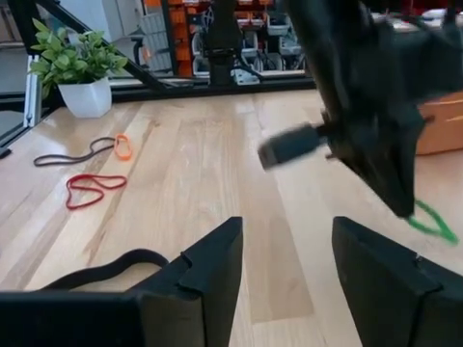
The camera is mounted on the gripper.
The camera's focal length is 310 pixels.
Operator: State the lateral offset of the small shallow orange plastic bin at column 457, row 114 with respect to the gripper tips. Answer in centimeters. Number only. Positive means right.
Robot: +24.1
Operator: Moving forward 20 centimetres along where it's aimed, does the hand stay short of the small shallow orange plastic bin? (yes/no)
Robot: Yes.
